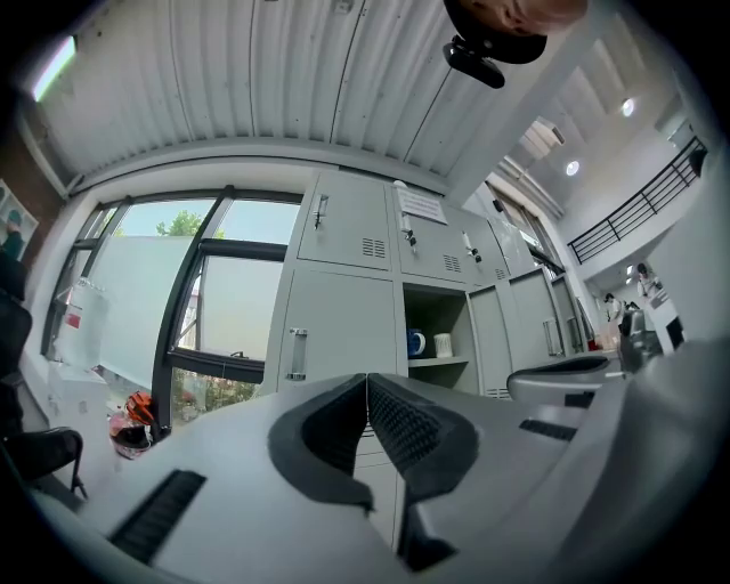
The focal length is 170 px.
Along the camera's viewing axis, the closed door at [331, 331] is 14.5 in out.
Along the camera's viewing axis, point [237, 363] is 32.3 in out.
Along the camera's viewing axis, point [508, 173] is 116.7 in out.
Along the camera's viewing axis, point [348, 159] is 49.1 in out.
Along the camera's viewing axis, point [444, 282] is 20.2 in out.
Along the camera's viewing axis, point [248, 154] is 42.2 in out.
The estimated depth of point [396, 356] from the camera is 15.1 in.
